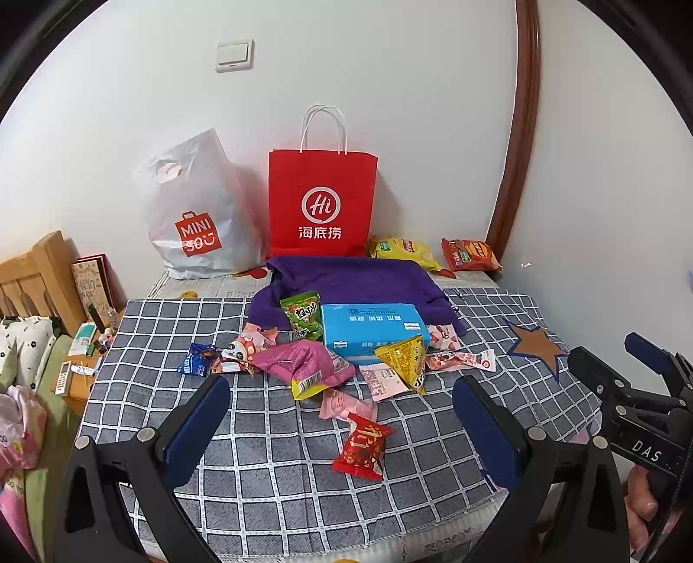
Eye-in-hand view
Taking depth into account, the pink candy at column 346, row 404 and the white Miniso bag at column 195, row 216 are 455 millimetres apart.
Between the blue tissue box at column 373, row 331 and the purple cloth at column 355, row 281, the distance is 228 millimetres.
From the lens, the blue tissue box at column 373, row 331 is about 374 millimetres away.
Seen from the camera, the crumpled pink bag at column 303, row 364 lies at a depth of 321 millimetres.
Of the red paper bag at column 322, row 204 and the small blue packet at column 195, row 361, the more remote from the camera is the red paper bag.
The distance from the camera to the green snack packet at column 303, row 313 is 382 millimetres.
The camera is separated from the red wrapped sweet at column 362, row 446 by 259 millimetres.
